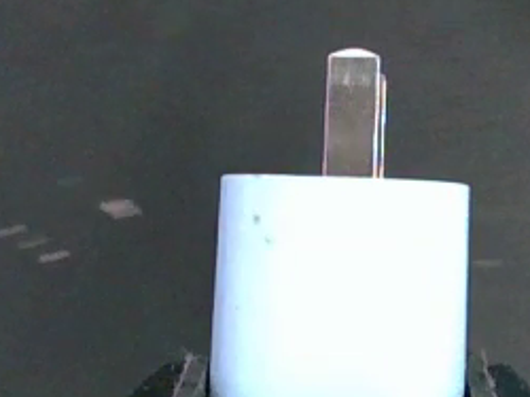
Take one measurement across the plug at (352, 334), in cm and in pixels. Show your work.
True size ~ 2.6 cm
Edge pixels: (213, 331), (465, 338)
Apparent size = sqrt((465 - 213)**2 + (338 - 331)**2) = 252 px
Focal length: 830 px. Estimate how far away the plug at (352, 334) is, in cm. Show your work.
Distance = focal length * true size / apparent size = 830 * 2.6 / 252 = 8.6 cm
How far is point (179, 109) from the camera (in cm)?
19.2
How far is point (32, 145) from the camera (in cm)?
19.9
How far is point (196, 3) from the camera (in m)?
0.193
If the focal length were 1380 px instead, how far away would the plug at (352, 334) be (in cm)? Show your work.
Distance = focal length * true size / apparent size = 1380 * 2.6 / 252 = 14.2 cm
